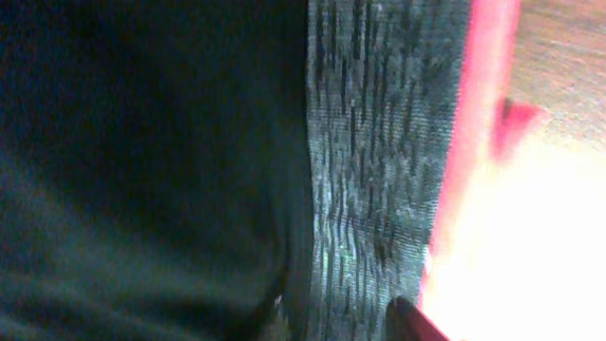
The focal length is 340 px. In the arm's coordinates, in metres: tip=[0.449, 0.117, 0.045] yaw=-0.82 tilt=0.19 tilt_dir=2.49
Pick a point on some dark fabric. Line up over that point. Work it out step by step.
Dark fabric: at (155, 190)
Where the gripper would land: (356, 228)
Offset right in the image ≈ -0.076 m
Offset up in the image ≈ 0.016 m
Image right, in the arm's axes = (cos(yaw), sin(yaw)) = (cos(-0.82), sin(-0.82)) = (0.682, -0.731)
Image up, in the arm's axes = (-sin(yaw), cos(yaw)) = (0.731, 0.682)
Move = offset right × image right + offset up × image up = -0.076 × (0.682, -0.731) + 0.016 × (0.731, 0.682) = (-0.040, 0.066) m
New position = tip + move = (0.449, 0.117) + (-0.040, 0.066) = (0.409, 0.183) m
Length of the move = √((-0.040)² + 0.066²) = 0.077 m
Lined up before the move (within 0.02 m)? 0.077 ≥ 0.02, so no
